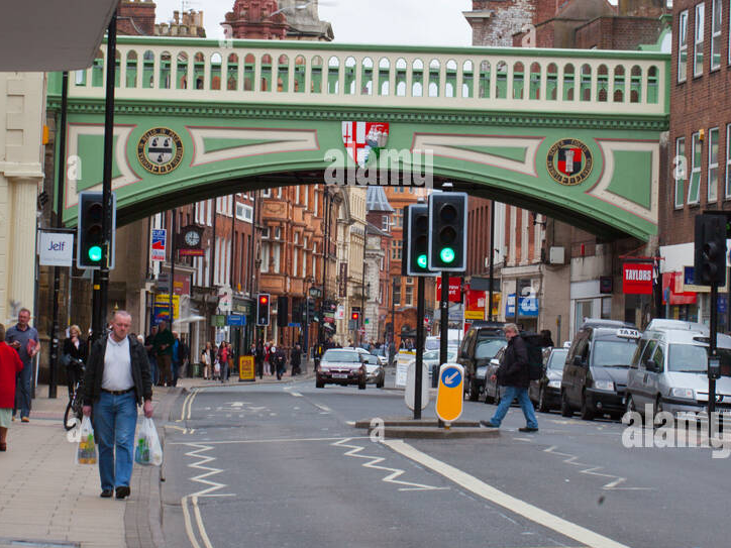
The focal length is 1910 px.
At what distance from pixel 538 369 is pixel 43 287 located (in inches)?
1025

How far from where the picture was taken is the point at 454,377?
26736 mm

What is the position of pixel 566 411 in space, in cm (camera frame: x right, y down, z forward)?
(412, 281, 3914)

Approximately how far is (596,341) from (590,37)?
32048mm

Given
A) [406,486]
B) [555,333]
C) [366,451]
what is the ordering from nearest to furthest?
1. [406,486]
2. [366,451]
3. [555,333]

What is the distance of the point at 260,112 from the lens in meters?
49.5

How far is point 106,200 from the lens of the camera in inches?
1083

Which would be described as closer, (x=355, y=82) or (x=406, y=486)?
(x=406, y=486)

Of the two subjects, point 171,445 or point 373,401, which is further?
point 373,401

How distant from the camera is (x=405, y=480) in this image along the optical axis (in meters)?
19.6

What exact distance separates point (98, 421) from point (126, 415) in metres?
0.27

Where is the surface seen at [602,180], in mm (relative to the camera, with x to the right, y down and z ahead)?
(6361, -2522, 51248)

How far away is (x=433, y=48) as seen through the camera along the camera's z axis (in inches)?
1950

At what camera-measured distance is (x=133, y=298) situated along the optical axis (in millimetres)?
68366

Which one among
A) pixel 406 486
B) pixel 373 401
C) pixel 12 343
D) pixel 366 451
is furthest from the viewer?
pixel 373 401

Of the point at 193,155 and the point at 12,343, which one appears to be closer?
the point at 12,343

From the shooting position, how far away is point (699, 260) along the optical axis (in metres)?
29.9

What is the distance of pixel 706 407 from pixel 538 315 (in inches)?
1529

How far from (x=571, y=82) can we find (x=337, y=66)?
250 inches

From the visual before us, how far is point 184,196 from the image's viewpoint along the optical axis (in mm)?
54276

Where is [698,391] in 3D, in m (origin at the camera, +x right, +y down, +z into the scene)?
(5.69, 2.00, 32.69)

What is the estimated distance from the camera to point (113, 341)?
17.6 m

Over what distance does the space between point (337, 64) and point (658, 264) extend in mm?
10010
